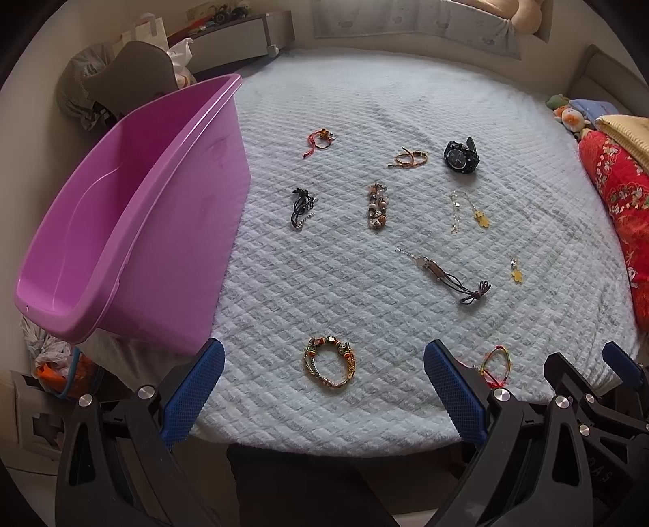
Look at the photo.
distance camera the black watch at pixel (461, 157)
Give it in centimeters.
Estimated at 36.1cm.
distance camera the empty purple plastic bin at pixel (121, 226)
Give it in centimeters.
11.2cm, roughly.
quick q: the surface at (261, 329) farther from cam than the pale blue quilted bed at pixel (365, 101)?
No
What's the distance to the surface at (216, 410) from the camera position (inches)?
Looks like 8.7in.
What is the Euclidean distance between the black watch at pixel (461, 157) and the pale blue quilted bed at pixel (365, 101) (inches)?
I'd say 12.1in.
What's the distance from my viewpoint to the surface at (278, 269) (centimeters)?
About 30.3cm from the camera.
